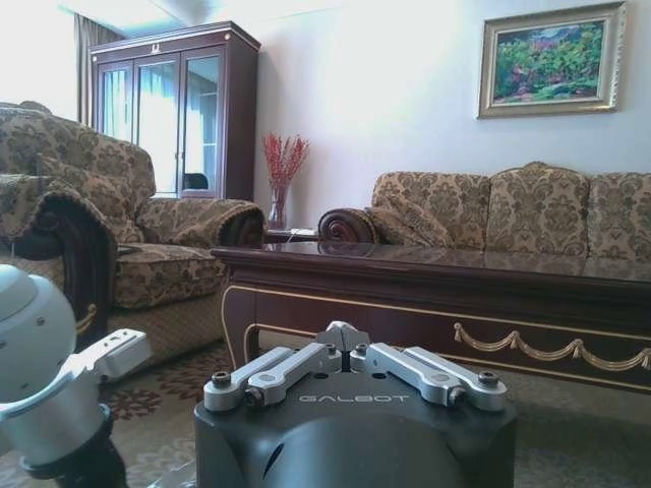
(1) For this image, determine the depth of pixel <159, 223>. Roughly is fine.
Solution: 75 inches
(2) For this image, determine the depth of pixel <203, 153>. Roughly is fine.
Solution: 126 inches
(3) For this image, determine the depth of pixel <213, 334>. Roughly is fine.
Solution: 67 inches
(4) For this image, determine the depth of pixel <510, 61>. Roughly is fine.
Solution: 102 inches
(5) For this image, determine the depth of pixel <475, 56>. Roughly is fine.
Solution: 106 inches
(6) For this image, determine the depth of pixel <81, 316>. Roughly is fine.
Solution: 43 inches
